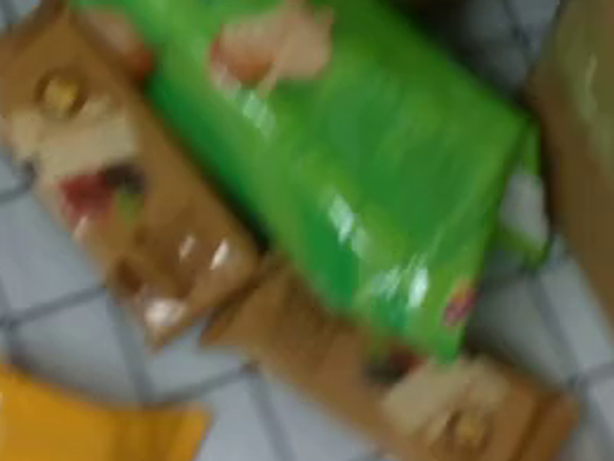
Operator: what depth is the surface at (468, 421) at
No need to be exact.
Robot: ~54 centimeters.
Operator: Compute the norm of the vector from the surface at (468, 421) to the surface at (142, 339). No need to be exact.
Robot: ~13 centimeters.
Operator: distance from camera to the surface at (414, 65)? No need to be exact.
Robot: ~53 centimeters.
Operator: How far off is the surface at (565, 247) from the surface at (407, 362)? No need to be exact.
Robot: ~9 centimeters.
Operator: Estimate the distance between the camera and the surface at (142, 339). No need to be exact.
Robot: ~54 centimeters.
Operator: Distance between the surface at (395, 372) and the surface at (407, 131) please
No need to be exact.
Robot: ~9 centimeters.
